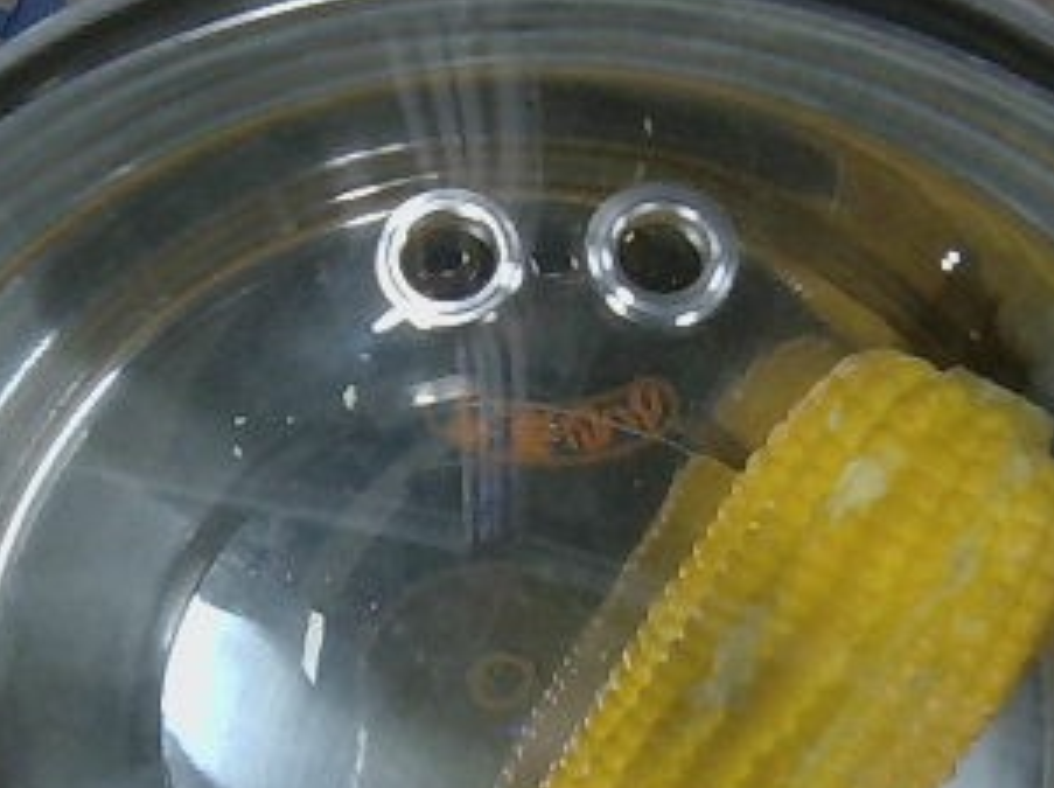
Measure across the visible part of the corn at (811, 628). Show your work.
Actual size ≈ 6.2 cm
Endpoints: (654, 524), (975, 737)
Size in pixels = √((975 - 654)² + (737 - 524)²) = 385 px
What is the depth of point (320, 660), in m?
0.275
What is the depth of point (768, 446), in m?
0.252
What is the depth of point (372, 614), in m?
0.276
